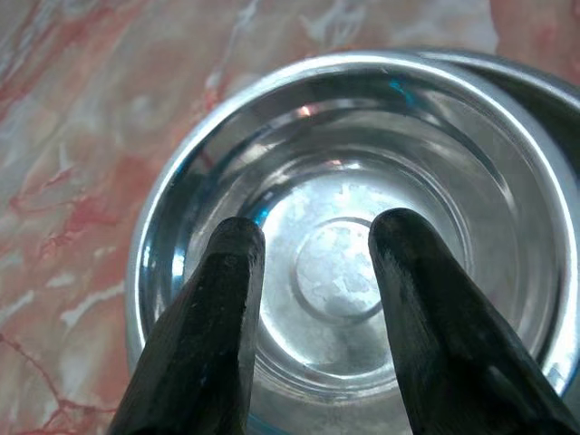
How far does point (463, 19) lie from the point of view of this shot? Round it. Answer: around 7 in
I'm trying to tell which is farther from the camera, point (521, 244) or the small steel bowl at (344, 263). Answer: the small steel bowl at (344, 263)
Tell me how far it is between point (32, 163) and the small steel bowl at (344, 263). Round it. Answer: around 11 in
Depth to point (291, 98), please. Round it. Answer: around 6 in
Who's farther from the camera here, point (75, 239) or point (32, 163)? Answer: point (32, 163)
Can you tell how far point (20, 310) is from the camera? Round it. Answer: around 9 in
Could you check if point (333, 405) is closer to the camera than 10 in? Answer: yes
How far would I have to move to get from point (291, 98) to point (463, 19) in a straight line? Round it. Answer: around 4 in
